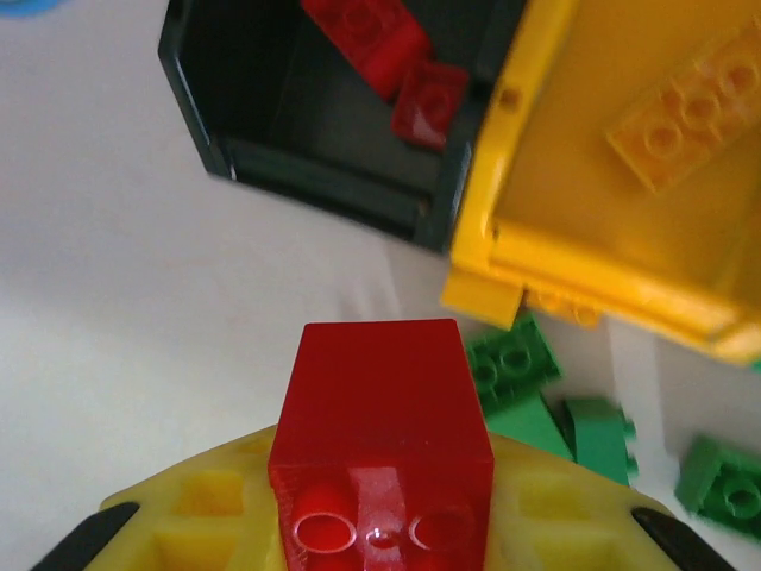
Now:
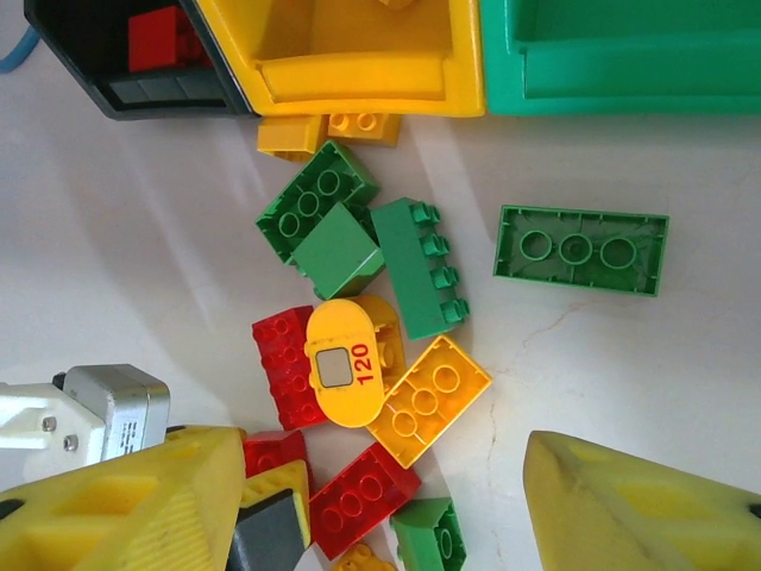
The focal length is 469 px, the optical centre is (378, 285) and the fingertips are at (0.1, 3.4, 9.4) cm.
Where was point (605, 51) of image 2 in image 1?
out of view
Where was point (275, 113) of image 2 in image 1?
[480, 270]
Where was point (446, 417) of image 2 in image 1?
out of view
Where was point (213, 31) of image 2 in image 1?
[471, 178]
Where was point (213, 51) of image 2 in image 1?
[447, 191]
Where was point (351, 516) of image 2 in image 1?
out of view
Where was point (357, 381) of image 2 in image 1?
out of view
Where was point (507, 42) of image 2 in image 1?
out of view
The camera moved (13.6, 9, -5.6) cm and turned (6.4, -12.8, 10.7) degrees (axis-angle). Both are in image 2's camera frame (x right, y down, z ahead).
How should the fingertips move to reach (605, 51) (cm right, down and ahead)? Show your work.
Same point in image 1: out of view, so can't triangulate
Depth ≈ 16.3 cm
Right of the camera = (x - centre x) * depth / focal length = (605 - 378) * 16.3 / 469 = 7.9 cm
Down from the camera = (y - centre y) * depth / focal length = (51 - 285) * 16.3 / 469 = -8.1 cm
Offset = (right, down, depth) - fingertips = (7.9, -8.1, 16.3) - (0.1, 3.4, 9.4) = (7.8, -11.5, 6.9) cm
Is that point where the fingertips would close? no
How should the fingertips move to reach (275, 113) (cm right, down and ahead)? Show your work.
Same point in image 1: (480, 270)
Lens distortion: small
Corrected for the turn = (480, 270) rotated by (-6.4, 12.8, -10.7) degrees = (597, 293)
Parallax in x = 597 - 275 = 322 px
Pixels from centre = 597 - 378 = 219 px
Depth = (focal length * move right - pixels from centre * move ahead) / parallax = (469 * 13.6 - 219 * (-5.6)) / 322 = (6378.4 - (-1226.4)) / 322 = 7604.8 / 322 = 23.6 cm
Right of the camera = (x - centre x) * depth / focal length = (275 - 378) * 23.6 / 469 = -5.2 cm
Down from the camera = (y - centre y) * depth / focal length = (113 - 285) * 23.6 / 469 = -8.7 cm
Offset = (right, down, depth) - fingertips = (-5.2, -8.7, 23.6) - (0.1, 3.4, 9.4) = (-5.3, -12.1, 14.2) cm
Is that point where the fingertips would close? no
